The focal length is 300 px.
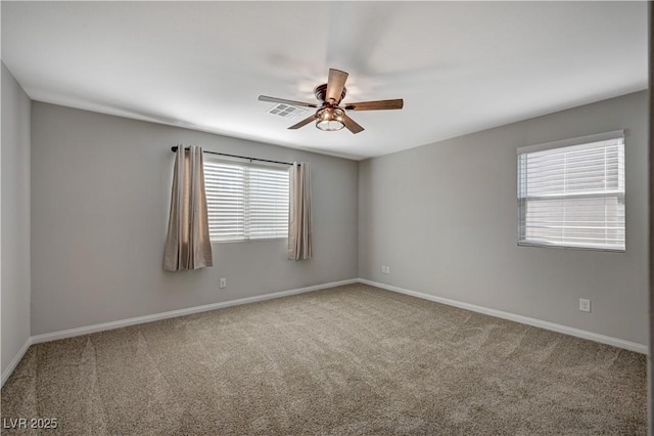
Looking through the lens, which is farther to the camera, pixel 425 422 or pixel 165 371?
pixel 165 371

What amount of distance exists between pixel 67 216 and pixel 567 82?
5.10m

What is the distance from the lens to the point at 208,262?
3.97 meters

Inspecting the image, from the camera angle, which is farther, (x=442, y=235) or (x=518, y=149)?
(x=442, y=235)

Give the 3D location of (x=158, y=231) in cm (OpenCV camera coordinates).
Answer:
(-211, 17, 371)

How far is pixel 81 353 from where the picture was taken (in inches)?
109

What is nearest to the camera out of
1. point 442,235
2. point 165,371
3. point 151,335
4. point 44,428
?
point 44,428

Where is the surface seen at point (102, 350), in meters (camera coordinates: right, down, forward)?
(-2.14, 1.27, 2.83)

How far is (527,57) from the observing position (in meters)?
2.25

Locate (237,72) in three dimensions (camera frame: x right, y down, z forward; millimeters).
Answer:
(-743, -1211, 2461)

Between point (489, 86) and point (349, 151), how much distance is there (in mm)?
2724

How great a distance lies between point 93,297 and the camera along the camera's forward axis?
10.8 feet

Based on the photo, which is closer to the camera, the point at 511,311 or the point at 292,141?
the point at 511,311

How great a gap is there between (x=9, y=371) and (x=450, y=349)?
378 cm

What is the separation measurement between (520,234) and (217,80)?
3.80m

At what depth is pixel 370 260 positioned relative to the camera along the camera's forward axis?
5715 mm

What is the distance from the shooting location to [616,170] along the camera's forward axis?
9.71 ft

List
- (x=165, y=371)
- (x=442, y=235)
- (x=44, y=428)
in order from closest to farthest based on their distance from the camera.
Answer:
(x=44, y=428) → (x=165, y=371) → (x=442, y=235)

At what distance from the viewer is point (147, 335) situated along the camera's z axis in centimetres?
321

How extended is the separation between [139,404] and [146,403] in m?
0.04

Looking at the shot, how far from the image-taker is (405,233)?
199 inches

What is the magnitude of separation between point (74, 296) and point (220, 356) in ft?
6.10

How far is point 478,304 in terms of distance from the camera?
4066mm
